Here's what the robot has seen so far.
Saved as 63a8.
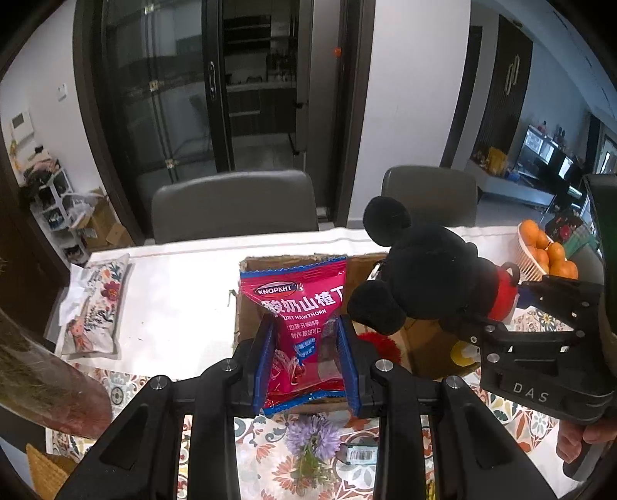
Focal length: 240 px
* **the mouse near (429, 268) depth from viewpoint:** 0.12m
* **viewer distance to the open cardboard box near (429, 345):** 0.27m
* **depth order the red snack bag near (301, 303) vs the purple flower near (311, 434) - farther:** The purple flower
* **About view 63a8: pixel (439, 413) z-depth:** 0.06m
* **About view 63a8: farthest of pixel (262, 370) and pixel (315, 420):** Pixel (315, 420)
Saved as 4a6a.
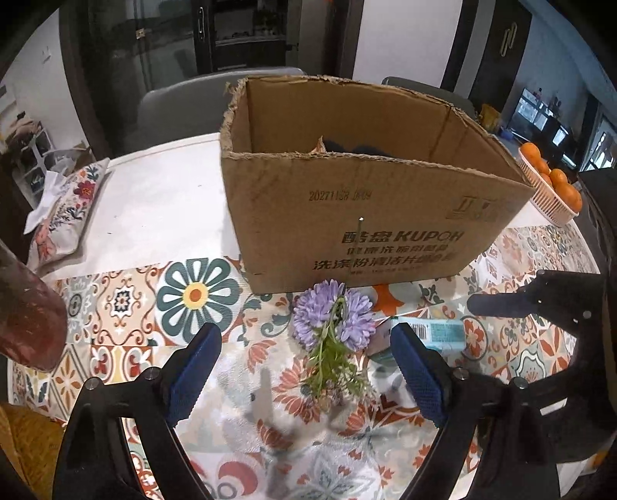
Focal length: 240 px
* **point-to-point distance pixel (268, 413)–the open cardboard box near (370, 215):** 0.17m
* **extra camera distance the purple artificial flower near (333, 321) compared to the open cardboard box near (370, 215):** 0.03m
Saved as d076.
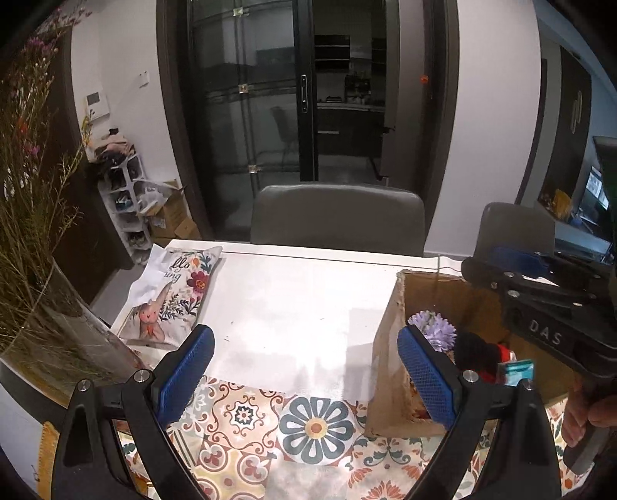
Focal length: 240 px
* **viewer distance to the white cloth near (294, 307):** 0.38m
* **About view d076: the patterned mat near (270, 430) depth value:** 0.24m
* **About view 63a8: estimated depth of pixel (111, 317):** 0.31m
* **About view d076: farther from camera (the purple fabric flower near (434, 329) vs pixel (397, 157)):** Pixel (397, 157)
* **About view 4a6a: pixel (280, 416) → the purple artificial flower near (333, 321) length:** 0.09m
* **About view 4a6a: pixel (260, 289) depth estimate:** 0.21m
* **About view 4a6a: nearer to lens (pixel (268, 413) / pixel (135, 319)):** Pixel (268, 413)
